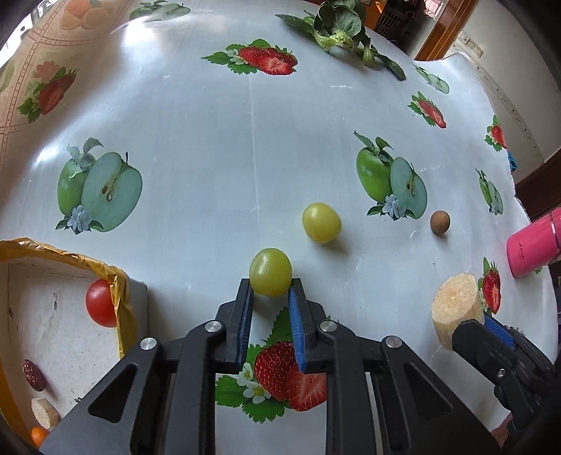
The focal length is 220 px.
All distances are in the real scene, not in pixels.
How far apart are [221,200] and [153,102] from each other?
10.6 centimetres

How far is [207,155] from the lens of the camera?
0.457 ft

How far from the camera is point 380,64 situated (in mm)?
223

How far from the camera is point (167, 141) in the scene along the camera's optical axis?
0.443 feet

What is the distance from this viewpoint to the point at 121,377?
46mm

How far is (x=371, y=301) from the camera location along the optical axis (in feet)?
0.446

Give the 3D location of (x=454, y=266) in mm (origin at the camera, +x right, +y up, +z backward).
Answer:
(183, -37, -154)

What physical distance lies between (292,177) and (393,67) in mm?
285

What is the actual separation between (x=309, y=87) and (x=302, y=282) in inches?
6.74

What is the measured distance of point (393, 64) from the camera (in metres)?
0.222

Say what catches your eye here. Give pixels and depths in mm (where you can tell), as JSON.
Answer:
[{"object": "cherry tomato", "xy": [101, 302], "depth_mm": 82}, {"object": "green grape", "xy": [270, 272], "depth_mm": 109}, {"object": "small brown round fruit", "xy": [439, 222], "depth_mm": 152}, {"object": "cob slice", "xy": [44, 412]}, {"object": "pink bottle", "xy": [534, 246]}, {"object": "dark date", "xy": [32, 370]}]

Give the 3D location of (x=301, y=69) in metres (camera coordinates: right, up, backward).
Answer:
(0.032, 0.162, -0.172)

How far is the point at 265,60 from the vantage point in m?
0.164

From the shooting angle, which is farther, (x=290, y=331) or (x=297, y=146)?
(x=297, y=146)

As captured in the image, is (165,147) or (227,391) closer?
(227,391)

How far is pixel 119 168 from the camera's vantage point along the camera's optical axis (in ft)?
0.414

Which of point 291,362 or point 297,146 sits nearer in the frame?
point 291,362

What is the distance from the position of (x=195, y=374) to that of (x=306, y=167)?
0.143 metres
